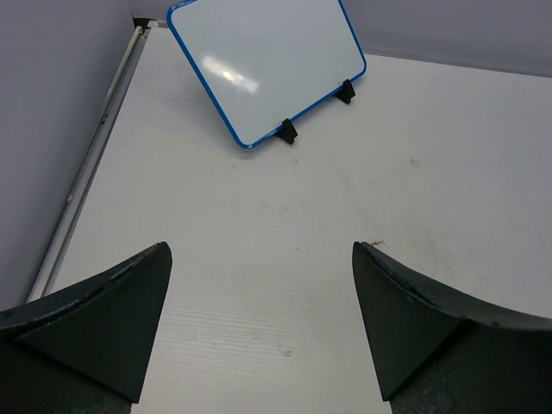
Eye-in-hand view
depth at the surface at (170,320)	40cm
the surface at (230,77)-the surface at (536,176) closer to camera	the surface at (230,77)
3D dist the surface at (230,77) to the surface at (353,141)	22cm
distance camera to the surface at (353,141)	55cm
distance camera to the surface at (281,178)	51cm
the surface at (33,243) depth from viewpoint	43cm
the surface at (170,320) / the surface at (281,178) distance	25cm
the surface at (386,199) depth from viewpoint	50cm
